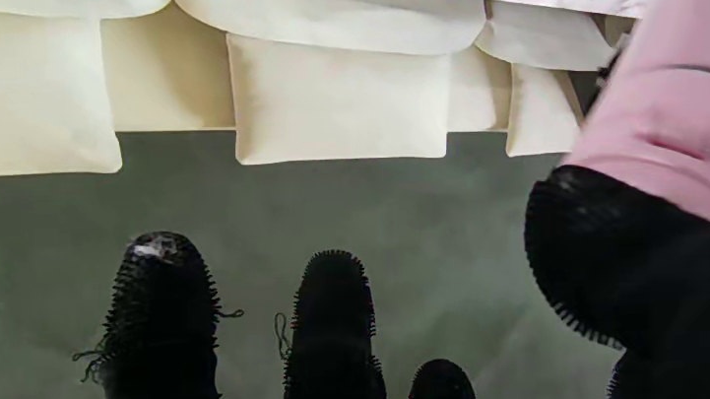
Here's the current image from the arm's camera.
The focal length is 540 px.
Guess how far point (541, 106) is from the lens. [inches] 34.5 in
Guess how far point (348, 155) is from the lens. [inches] 28.8 in
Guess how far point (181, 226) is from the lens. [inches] 24.6 in
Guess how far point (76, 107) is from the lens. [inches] 22.6 in
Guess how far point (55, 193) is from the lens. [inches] 22.1 in
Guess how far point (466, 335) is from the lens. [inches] 32.7 in
